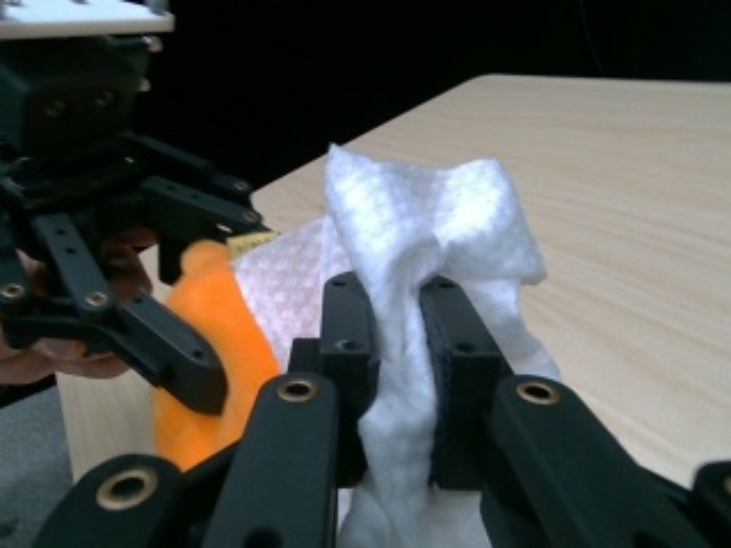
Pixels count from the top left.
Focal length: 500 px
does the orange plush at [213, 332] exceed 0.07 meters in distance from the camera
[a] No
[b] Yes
b

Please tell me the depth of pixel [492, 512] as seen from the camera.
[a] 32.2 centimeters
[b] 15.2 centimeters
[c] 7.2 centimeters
c

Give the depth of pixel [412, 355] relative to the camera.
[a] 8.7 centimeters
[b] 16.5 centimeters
a

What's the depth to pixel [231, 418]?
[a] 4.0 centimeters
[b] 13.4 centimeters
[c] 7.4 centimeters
b

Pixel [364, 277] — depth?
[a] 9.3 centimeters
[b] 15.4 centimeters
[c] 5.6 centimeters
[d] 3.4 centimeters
a

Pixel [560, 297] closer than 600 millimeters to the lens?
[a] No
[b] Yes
b

